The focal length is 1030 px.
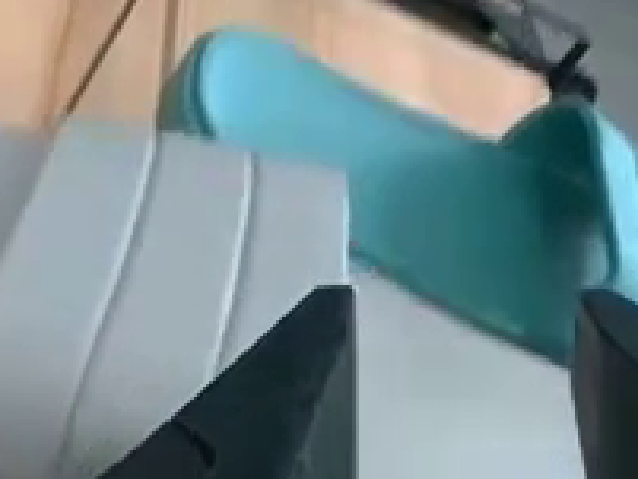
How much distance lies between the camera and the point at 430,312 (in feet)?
0.991

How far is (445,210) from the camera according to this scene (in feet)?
1.117

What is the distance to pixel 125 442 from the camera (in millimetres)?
201

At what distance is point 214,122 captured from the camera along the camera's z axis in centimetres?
30.0

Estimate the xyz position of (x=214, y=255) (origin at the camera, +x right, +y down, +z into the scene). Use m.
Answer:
(-0.023, 0.003, 0.231)

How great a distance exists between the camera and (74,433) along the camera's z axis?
199 millimetres

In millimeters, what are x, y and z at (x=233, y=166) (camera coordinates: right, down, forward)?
(-20, -18, 252)

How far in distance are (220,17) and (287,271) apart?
19.3 cm

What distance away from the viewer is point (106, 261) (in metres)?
0.221

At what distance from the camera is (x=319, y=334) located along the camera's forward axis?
91mm

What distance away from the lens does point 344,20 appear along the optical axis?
44.9 cm

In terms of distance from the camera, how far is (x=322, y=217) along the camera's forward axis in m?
0.252

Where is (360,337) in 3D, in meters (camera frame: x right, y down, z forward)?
(0.012, 0.026, 0.281)

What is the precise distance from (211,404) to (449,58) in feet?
1.369

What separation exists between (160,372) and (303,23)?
253 mm

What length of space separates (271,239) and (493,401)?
90 mm

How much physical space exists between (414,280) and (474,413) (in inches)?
1.72
